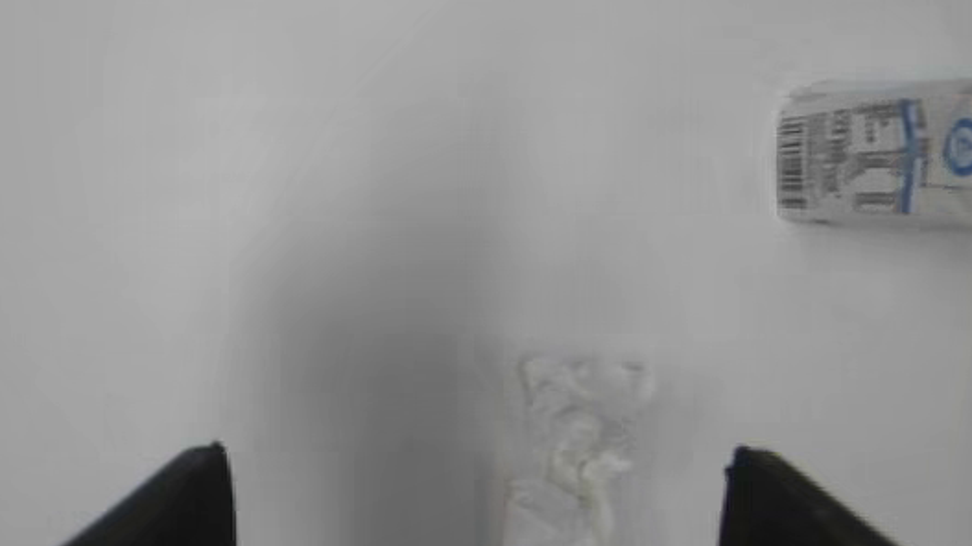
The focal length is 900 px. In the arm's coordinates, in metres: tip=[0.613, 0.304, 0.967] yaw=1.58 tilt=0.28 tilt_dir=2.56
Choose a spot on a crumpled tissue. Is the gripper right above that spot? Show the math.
Crumpled tissue: pixel (568, 489)
Spot straight below the gripper: (376, 292)
Gap right in the picture ≈ 0.062 m
Gap up in the picture ≈ -0.064 m
Picture right, in the arm's axes = (cos(yaw), sin(yaw)) = (cos(1.58), sin(1.58)) = (-0.009, 1.000)
Picture up, in the arm's axes = (-sin(yaw), cos(yaw)) = (-1.000, -0.009)
Move = gap right × picture right + gap up × picture up = 0.062 × (-0.009, 1.000) + (-0.064) × (-1.000, -0.009) = (0.063, 0.063) m
Goal = tip + move = (0.613, 0.304) + (0.063, 0.063) = (0.676, 0.367) m
Distance to move = √(0.063² + 0.063²) = 0.089 m
Lined up (within 0.02 m)? 0.089 ≥ 0.02, so no
